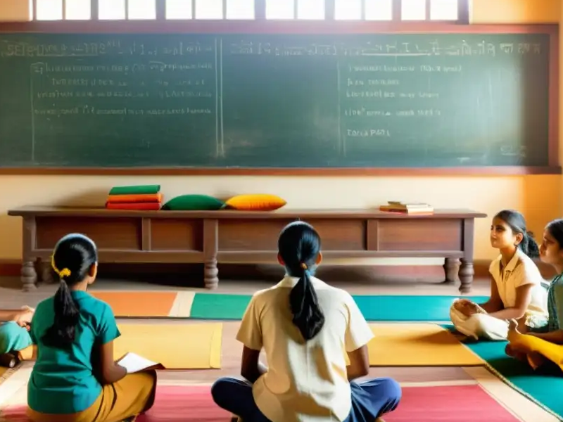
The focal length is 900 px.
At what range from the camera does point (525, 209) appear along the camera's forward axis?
7268mm

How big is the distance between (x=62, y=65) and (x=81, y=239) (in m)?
4.18

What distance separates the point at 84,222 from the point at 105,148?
76 cm

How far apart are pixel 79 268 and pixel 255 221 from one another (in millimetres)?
3488

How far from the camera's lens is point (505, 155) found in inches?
286

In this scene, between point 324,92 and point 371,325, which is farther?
point 324,92

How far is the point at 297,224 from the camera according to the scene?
3093mm

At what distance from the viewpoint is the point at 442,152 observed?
285 inches

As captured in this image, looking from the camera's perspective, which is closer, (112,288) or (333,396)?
(333,396)

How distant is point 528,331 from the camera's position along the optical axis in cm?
461

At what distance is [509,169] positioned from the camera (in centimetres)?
721

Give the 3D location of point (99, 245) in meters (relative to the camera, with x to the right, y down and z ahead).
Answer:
(-1.37, 0.26, 6.72)

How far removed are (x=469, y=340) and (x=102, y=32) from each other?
12.8 feet

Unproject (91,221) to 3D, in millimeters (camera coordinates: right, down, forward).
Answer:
(-1422, 76, 6683)

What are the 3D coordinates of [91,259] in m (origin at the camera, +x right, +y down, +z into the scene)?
(-0.70, 0.18, 3.30)

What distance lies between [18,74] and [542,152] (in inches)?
167

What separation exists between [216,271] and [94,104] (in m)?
1.71

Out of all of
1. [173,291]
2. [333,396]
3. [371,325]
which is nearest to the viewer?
[333,396]

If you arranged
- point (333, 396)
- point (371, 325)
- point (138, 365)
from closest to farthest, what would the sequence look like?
1. point (333, 396)
2. point (138, 365)
3. point (371, 325)

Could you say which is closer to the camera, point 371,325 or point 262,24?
point 371,325

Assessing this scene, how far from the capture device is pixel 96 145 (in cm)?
717

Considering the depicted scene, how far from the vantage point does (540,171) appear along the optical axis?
23.7ft

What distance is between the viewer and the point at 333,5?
23.7 ft
